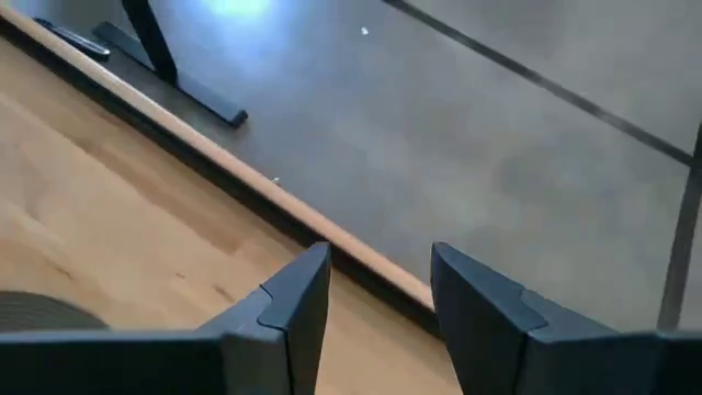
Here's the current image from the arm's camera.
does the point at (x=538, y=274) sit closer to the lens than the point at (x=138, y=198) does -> no
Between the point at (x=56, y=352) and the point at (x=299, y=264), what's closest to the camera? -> The point at (x=56, y=352).
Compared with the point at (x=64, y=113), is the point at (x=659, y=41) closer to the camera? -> no
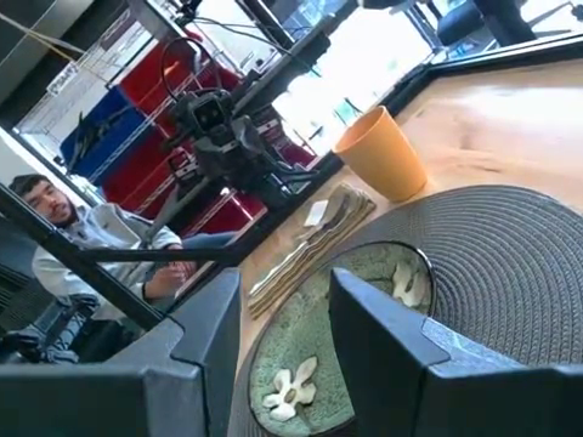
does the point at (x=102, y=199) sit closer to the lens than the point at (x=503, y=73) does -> no
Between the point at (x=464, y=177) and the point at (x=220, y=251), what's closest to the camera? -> The point at (x=464, y=177).
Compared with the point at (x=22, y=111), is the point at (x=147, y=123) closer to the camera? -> yes
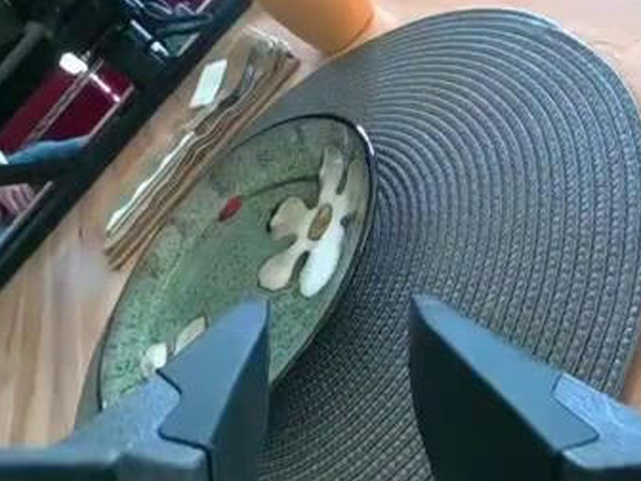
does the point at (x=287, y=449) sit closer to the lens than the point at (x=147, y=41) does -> yes
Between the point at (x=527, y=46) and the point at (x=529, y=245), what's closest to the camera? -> The point at (x=529, y=245).
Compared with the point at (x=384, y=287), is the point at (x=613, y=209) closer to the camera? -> yes
